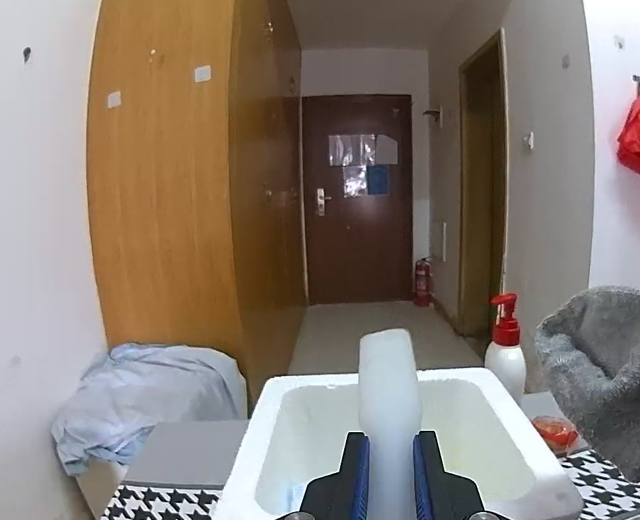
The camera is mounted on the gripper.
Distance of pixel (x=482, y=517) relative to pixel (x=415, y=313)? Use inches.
That's roughly 141.5 in.
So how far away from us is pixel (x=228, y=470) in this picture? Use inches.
I'd estimate 17.1 in.
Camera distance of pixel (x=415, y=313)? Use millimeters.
Approximately 3541 mm.
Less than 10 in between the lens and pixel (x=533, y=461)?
Yes
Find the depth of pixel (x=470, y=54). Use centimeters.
243.7 cm, roughly.
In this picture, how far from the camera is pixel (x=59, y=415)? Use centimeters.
About 103.8 cm.
